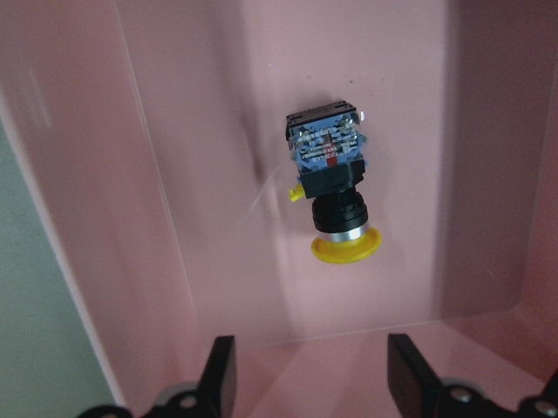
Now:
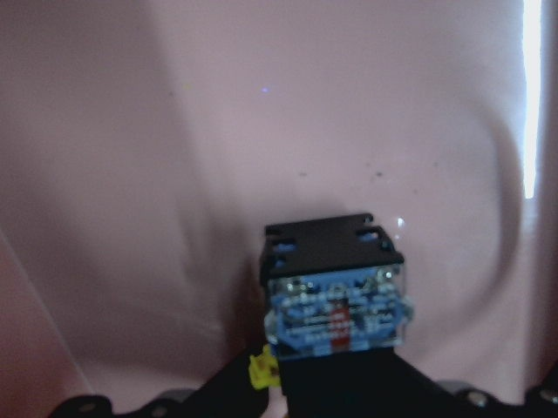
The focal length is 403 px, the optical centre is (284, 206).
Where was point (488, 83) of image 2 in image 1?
[411, 33]
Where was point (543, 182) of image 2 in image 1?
[443, 95]
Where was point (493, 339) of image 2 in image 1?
[417, 198]
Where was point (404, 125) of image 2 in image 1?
[366, 54]
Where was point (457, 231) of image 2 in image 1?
[394, 121]
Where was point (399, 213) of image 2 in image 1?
[362, 107]
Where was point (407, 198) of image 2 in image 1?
[366, 98]
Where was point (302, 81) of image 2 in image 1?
[313, 24]
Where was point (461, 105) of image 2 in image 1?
[396, 45]
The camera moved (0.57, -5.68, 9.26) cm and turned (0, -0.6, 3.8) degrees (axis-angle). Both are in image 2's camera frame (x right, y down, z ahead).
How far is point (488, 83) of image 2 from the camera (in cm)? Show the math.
Same point in image 1: (411, 33)
Lens distortion: small
With the camera's turn undone = (411, 33) rotated by (0, 0.6, -3.8) degrees = (404, 24)
Disparity in x = 404 − 488 = -84 px
Pixels from centre = 404 − 284 = 120 px
Depth = (focal length × move right − pixels from centre × move ahead) ÷ disparity = (403 × 0.57 − 120 × 9.26) ÷ (-84) = (229.71 − 1111.2) ÷ (-84) = -881.49 ÷ (-84) = 10.5 cm
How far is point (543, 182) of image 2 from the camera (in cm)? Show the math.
Same point in image 1: (443, 95)
Lens distortion: small
With the camera's turn undone = (443, 95) rotated by (0, 0.6, -3.8) degrees = (440, 84)
Disparity in x = 440 − 543 = -103 px
Pixels from centre = 440 − 284 = 156 px
Depth = (focal length × move right − pixels from centre × move ahead) ÷ disparity = (403 × 0.57 − 156 × 9.26) ÷ (-103) = (229.71 − 1444.56) ÷ (-103) = -1214.85 ÷ (-103) = 11.8 cm
